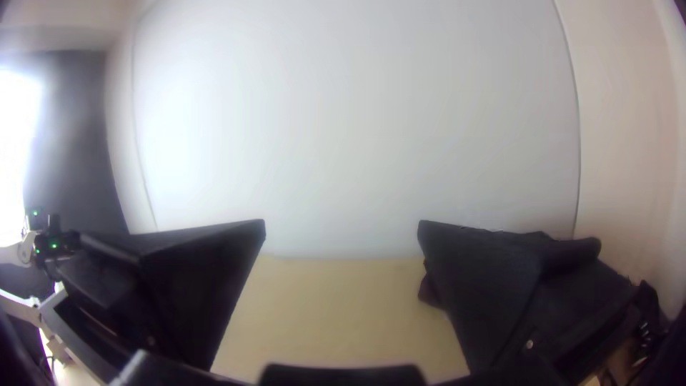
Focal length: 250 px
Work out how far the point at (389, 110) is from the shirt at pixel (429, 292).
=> 44.2 cm
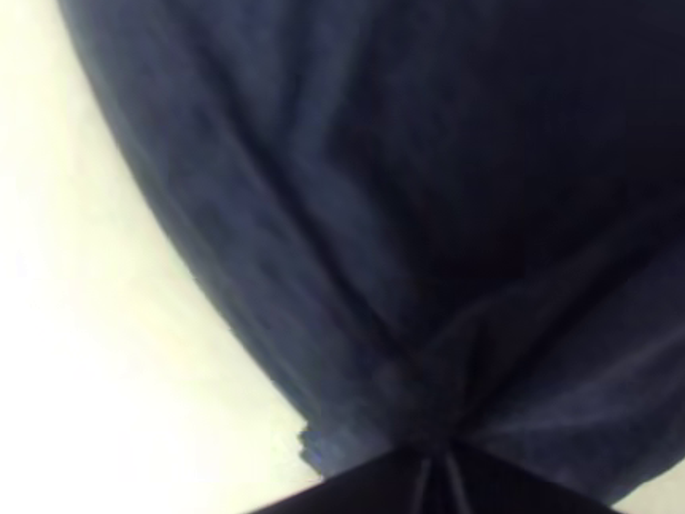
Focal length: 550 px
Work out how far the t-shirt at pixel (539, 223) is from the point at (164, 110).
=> 12.6 cm
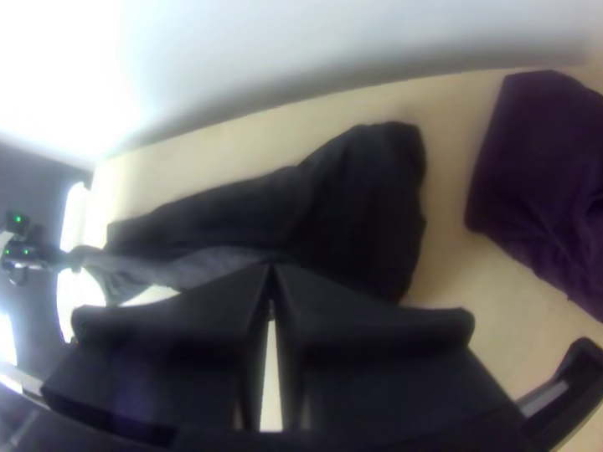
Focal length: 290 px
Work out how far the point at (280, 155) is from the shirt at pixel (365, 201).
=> 13.3 cm
